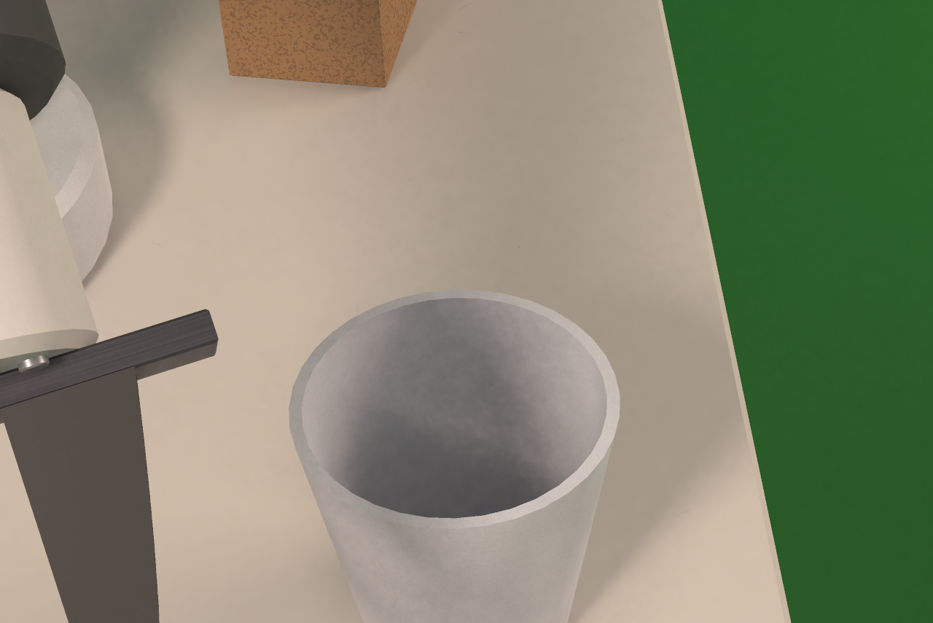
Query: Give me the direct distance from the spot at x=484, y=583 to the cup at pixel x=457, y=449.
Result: 6.6 cm
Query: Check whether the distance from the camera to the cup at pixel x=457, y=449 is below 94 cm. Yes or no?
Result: yes
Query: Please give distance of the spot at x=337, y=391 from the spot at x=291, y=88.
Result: 22.3 cm
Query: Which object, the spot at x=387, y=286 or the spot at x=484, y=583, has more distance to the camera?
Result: the spot at x=387, y=286
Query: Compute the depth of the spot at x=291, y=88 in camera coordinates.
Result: 64.1 cm
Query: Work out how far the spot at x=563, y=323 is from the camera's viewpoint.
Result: 43.9 cm
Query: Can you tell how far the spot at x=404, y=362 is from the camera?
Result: 45.5 cm
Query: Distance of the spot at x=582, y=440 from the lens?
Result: 44.4 cm
